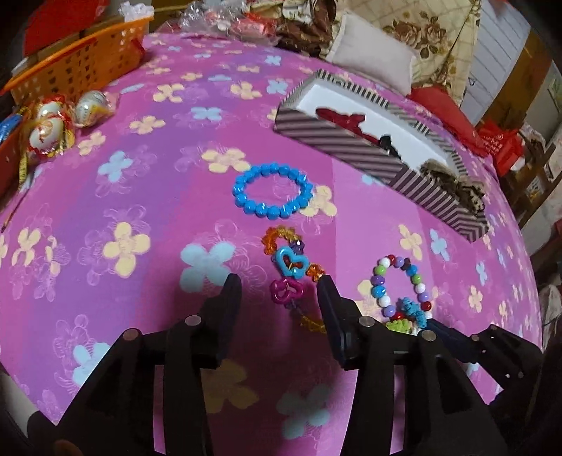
(1) How far away from the viewer does point (356, 123) sit in mm? Roughly is fine. Spell it out.
Solution: two hundred fifty-one millimetres
(2) How far away from the viewer does point (419, 254) sit in mm? Roughly is fine. Spell it out.
Solution: one hundred eighty-five millimetres
(3) How far away from the viewer does point (336, 298) sit in mm? Roughly is fine. Spell it out.
Solution: ninety-six millimetres
